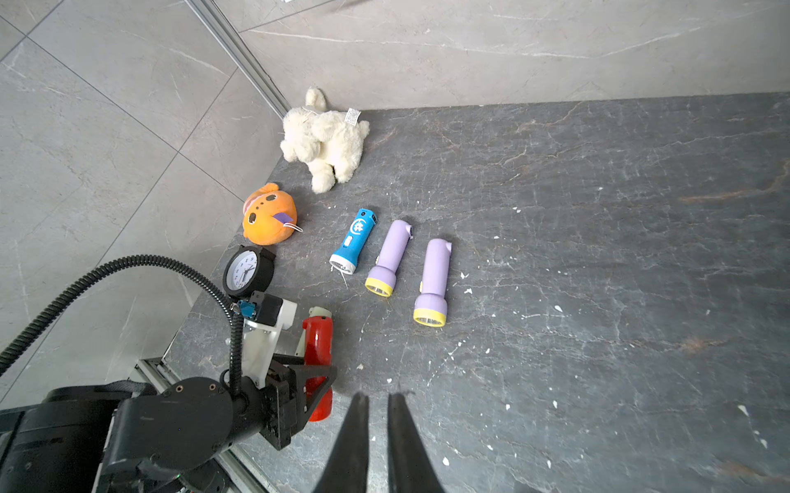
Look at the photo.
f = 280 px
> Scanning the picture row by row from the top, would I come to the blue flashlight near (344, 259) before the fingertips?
yes
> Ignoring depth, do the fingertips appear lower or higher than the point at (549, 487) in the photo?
higher
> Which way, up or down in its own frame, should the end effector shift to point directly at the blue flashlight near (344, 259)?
down
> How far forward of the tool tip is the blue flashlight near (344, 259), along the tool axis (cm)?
35.4 centimetres
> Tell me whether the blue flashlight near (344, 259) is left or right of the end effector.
left
